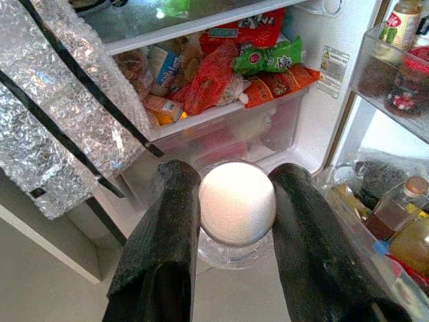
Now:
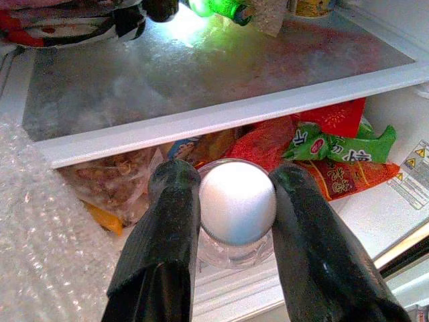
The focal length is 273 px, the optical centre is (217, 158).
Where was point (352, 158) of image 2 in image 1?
[280, 64]
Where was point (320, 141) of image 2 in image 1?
[256, 55]
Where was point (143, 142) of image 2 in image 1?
[138, 42]
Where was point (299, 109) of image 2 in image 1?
[227, 19]
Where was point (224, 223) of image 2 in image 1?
moved
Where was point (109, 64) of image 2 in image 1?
[112, 17]
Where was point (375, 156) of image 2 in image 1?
[293, 58]
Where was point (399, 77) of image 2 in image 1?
out of view
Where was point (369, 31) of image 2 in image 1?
out of view
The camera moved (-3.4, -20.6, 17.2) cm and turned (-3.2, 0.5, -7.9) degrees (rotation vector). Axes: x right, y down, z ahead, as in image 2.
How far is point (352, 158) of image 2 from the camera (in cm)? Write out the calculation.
Same point in image 1: (280, 64)
Lens distortion: small
Without the rotation = (280, 64) rotated by (3.2, -0.5, 7.9) degrees = (292, 57)
Shift in y = 57 - 158 = -101 px
Pixels from centre = 57 - 158 = -101 px
Depth = (focal length · move down - pixels from centre · move ahead) / shift = (273 · (-20.6) - (-101) · 17.2) / (-101) = (-5623.8 - (-1737.2)) / (-101) = -3886.6 / (-101) = 38.5 cm
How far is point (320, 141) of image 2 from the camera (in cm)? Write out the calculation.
Same point in image 1: (256, 55)
Lens distortion: small
Without the rotation = (256, 55) rotated by (3.2, -0.5, 7.9) degrees = (270, 44)
Shift in y = 44 - 141 = -97 px
Pixels from centre = 44 - 158 = -114 px
Depth = (focal length · move down - pixels from centre · move ahead) / shift = (273 · (-20.6) - (-114) · 17.2) / (-97) = (-5623.8 - (-1960.8)) / (-97) = -3663 / (-97) = 37.8 cm
